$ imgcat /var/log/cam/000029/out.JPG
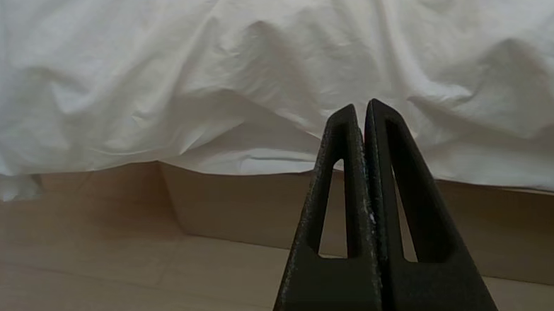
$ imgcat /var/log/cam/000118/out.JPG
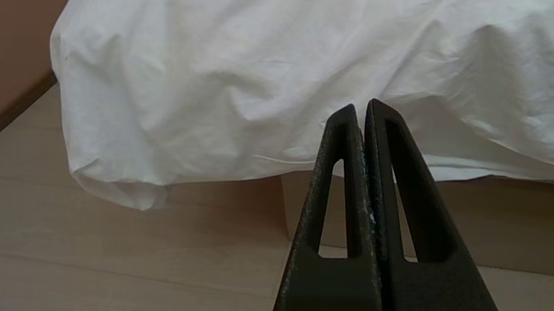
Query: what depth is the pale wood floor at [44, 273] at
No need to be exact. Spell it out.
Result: Ninety-seven centimetres.
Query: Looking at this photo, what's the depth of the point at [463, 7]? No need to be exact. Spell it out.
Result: Forty-five centimetres.
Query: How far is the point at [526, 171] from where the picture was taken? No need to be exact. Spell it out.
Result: Fifty-four centimetres.
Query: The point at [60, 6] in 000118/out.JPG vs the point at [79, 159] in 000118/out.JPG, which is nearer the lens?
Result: The point at [79, 159] in 000118/out.JPG.
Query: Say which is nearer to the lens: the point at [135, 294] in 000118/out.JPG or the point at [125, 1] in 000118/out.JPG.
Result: The point at [125, 1] in 000118/out.JPG.
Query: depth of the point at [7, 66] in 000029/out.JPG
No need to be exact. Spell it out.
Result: Sixty centimetres.
